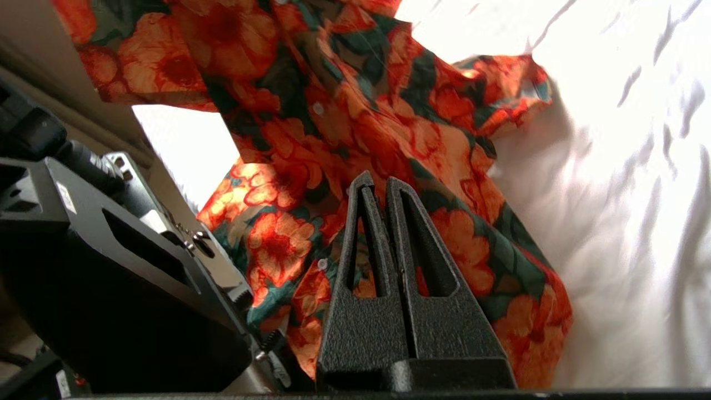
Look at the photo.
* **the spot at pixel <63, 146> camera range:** 21.8 inches
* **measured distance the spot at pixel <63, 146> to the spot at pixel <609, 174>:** 29.4 inches
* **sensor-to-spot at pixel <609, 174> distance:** 14.3 inches
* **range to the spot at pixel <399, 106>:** 12.2 inches
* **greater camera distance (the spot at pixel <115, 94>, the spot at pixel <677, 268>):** the spot at pixel <115, 94>
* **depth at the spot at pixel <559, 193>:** 14.6 inches
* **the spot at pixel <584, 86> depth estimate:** 16.5 inches
